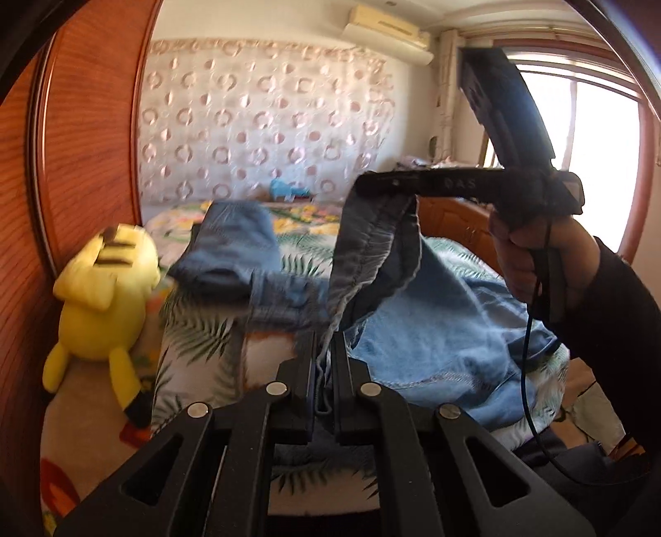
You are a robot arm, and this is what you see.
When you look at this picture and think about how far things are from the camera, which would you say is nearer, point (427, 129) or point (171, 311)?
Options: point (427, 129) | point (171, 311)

point (171, 311)

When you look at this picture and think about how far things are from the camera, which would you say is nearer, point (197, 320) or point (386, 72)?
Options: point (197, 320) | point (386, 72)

point (197, 320)

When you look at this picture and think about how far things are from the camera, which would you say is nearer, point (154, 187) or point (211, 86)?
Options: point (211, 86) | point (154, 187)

point (211, 86)

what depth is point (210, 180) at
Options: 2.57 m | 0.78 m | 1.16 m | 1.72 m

1.72 m

